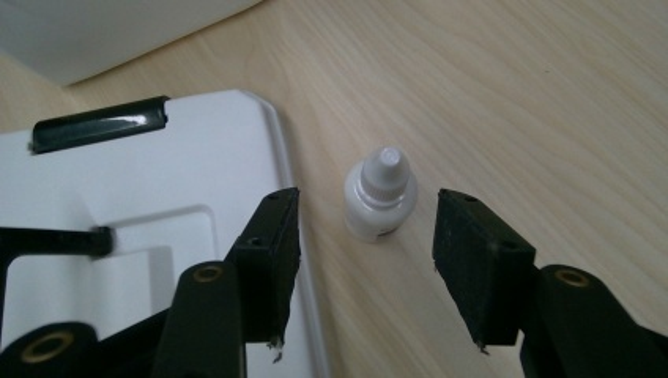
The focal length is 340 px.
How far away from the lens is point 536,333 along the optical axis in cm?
6.4

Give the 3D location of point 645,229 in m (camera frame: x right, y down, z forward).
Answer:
(0.167, 0.022, 0.182)

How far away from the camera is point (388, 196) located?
0.12 meters

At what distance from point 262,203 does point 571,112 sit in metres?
0.20

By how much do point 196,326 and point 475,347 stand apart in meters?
0.16

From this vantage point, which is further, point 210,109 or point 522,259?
point 210,109

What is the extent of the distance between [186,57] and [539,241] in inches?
9.35

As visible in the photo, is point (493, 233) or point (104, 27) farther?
point (104, 27)

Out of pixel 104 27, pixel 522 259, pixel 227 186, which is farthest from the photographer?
pixel 104 27

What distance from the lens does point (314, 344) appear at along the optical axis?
5.88 inches

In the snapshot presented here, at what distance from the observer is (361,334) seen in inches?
6.75

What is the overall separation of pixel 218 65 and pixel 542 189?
0.683 feet

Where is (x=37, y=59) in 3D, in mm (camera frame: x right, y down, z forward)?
(-162, -71, 185)

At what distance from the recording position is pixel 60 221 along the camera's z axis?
0.529 feet

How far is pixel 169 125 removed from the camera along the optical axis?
0.17 m

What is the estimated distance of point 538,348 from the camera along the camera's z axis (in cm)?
6.3

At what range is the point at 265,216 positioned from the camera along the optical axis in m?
0.08

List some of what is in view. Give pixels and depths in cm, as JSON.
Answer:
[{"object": "bottle", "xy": [378, 192], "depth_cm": 11.9}]
